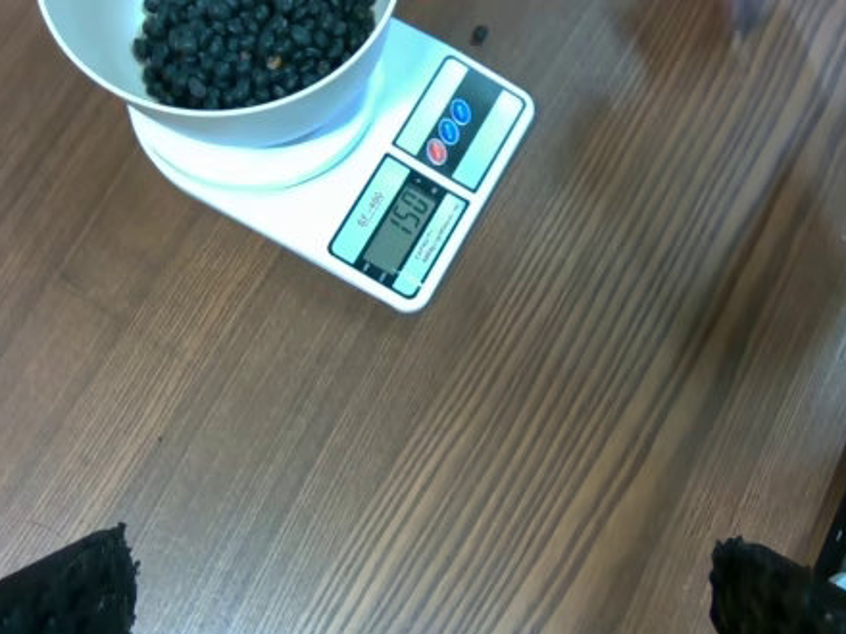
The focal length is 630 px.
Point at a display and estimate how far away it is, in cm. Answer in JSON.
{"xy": [412, 208], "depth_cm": 35.0}
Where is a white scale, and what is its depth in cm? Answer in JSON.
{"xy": [366, 195], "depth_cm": 34.7}
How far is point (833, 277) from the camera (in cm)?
37.7
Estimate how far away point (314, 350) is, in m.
0.354
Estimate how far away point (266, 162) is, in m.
0.329
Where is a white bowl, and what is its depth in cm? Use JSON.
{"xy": [104, 45], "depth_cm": 30.9}
